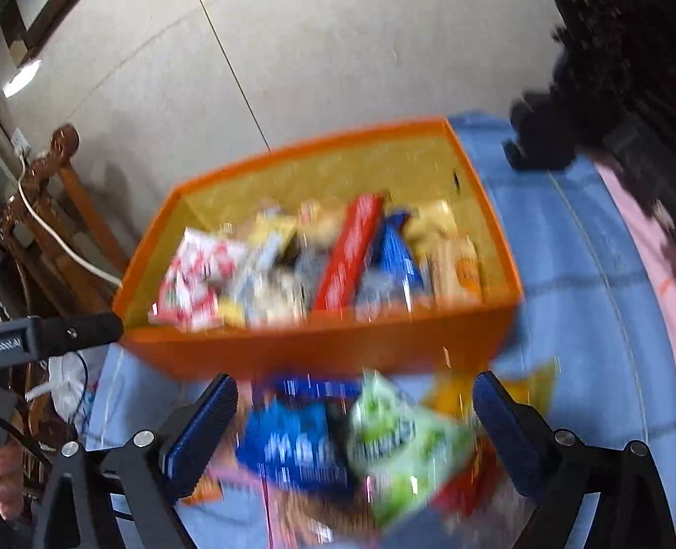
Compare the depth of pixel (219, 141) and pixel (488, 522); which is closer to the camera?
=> Pixel (488, 522).
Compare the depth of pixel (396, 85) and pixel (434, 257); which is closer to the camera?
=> Pixel (434, 257).
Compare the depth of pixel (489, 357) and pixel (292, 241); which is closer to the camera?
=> Pixel (489, 357).
